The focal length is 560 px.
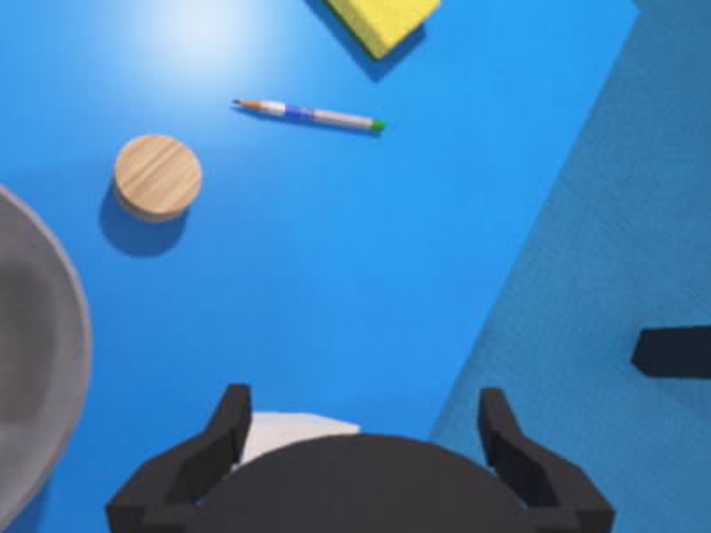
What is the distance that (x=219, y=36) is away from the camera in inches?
13.85

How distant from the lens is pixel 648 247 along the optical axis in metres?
1.572

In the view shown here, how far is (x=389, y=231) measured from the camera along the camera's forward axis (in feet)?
1.260

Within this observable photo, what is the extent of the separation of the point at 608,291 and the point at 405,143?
4.141 ft

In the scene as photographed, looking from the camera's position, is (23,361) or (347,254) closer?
(23,361)

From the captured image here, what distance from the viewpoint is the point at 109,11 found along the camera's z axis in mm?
326

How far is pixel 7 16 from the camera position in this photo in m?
0.303

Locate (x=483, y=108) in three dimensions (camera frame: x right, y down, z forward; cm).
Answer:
(10.2, -12.6, 43.7)

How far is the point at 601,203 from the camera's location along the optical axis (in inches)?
59.58

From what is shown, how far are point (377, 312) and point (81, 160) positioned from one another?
0.640 feet

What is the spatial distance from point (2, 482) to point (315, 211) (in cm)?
21.1

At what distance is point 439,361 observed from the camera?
1.266ft

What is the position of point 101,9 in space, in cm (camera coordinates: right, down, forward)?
(-14.6, -14.8, 32.4)

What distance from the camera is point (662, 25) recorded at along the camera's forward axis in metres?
1.766
